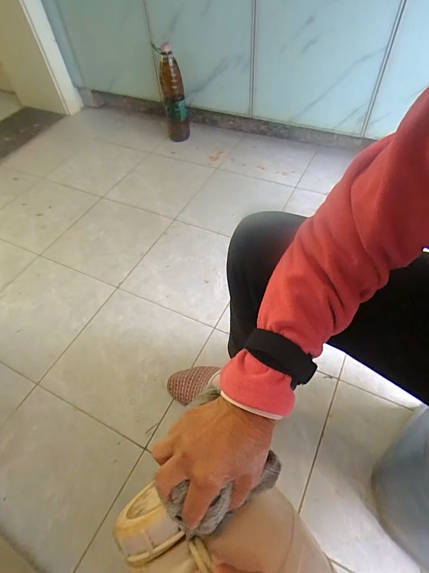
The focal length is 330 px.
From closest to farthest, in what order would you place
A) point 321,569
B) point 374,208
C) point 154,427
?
point 374,208 < point 321,569 < point 154,427

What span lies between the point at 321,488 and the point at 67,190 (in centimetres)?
121.1

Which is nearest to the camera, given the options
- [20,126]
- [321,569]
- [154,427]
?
[321,569]

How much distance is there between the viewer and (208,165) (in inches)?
49.25

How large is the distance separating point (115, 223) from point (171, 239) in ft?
0.69

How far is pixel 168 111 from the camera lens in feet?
4.18

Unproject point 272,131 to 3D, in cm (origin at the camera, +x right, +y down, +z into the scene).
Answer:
(23.6, -63.7, 133.5)

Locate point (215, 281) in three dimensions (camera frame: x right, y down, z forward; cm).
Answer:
(0.3, -1.3, 90.3)

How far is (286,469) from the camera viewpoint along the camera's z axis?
2.011 feet

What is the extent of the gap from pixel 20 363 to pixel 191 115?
1152 millimetres

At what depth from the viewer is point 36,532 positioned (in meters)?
0.57

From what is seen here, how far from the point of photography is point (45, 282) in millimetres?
959

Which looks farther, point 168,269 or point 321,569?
point 168,269

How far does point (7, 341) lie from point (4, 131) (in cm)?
112.9

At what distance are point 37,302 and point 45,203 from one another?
1.461 ft

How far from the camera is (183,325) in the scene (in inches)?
32.43

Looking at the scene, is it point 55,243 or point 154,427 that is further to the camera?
point 55,243

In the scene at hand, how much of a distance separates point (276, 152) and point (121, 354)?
3.138 feet

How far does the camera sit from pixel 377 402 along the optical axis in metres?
0.68

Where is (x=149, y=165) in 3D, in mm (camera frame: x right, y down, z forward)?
(-254, -473, 1272)

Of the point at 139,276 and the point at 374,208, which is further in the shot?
the point at 139,276

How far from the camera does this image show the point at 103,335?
2.704 ft

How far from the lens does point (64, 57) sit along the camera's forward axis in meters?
1.38
